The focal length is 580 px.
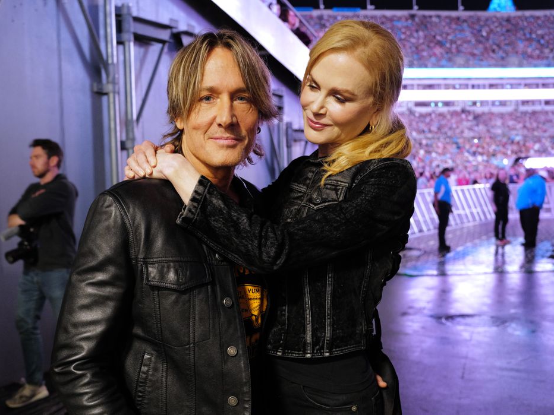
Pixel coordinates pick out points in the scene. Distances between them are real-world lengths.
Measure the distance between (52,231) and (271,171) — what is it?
20.0 feet

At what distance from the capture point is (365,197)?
4.64 ft

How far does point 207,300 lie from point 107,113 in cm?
459

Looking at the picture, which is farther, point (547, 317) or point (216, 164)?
point (547, 317)

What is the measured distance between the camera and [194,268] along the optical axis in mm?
1301

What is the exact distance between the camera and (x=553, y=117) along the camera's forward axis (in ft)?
97.5

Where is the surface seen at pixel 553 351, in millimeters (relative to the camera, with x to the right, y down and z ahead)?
(2553, 1330, 5397)

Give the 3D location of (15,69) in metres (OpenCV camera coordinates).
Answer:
(-2.07, -1.10, 4.60)

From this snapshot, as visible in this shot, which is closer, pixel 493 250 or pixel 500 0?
pixel 493 250

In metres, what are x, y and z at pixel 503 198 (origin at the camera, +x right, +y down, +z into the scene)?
(5.30, -0.21, 13.66)

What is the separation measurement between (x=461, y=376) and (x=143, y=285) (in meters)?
4.16

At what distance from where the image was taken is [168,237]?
4.26ft

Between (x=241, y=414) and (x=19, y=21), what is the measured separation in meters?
4.33

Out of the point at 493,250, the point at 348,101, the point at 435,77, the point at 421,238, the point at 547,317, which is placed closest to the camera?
the point at 348,101

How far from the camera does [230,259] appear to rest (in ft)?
4.36

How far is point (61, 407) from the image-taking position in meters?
4.17

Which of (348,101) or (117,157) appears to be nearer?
(348,101)

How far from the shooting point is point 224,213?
130 centimetres

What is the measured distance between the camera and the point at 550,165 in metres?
24.0

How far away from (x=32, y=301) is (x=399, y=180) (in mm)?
3719

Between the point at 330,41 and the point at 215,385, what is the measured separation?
0.90 meters

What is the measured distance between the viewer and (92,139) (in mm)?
5423

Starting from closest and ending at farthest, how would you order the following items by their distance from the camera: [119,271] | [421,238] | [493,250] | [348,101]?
[119,271], [348,101], [493,250], [421,238]
